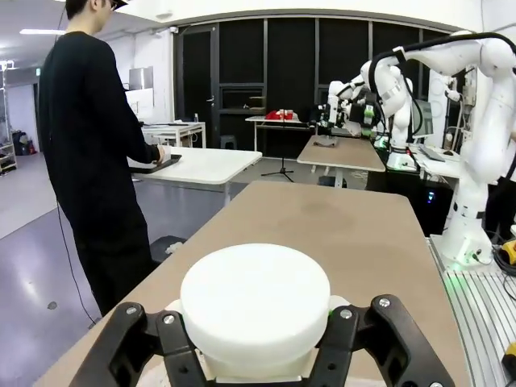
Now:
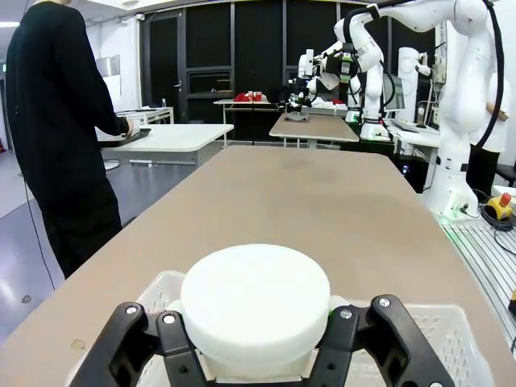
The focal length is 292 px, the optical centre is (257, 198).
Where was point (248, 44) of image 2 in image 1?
[281, 62]
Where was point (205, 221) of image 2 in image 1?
hidden
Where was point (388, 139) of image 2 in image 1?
[414, 169]
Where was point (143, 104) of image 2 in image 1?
[176, 117]
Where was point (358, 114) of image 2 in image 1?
[387, 139]
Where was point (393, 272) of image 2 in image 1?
hidden
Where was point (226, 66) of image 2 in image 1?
[258, 83]
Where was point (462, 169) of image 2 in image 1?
[478, 217]
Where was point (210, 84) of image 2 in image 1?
[243, 100]
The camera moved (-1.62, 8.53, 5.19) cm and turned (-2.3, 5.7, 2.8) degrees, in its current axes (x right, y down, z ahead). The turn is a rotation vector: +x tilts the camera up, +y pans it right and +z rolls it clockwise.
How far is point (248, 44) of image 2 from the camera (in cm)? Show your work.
Same point in image 1: (281, 62)
Lens distortion: too large to triangulate
Depth by eye ≈ 424.4 cm
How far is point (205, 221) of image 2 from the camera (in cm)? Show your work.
Same point in image 1: hidden, so can't triangulate
Depth by eye ≈ 51.9 cm
